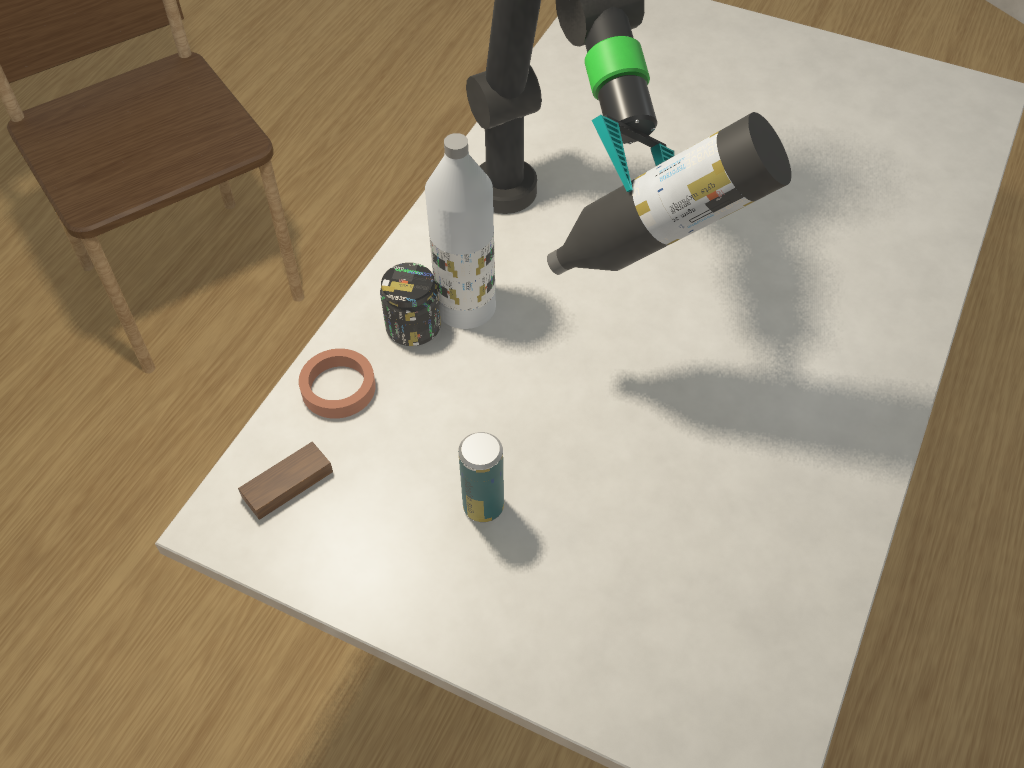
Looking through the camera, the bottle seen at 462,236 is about 139cm away.
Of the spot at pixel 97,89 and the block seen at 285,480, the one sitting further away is the spot at pixel 97,89.
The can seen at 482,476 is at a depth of 126cm.
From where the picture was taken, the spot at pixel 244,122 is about 223cm away.
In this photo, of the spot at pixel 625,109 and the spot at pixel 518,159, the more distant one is the spot at pixel 518,159.
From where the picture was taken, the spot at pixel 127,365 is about 243cm away.
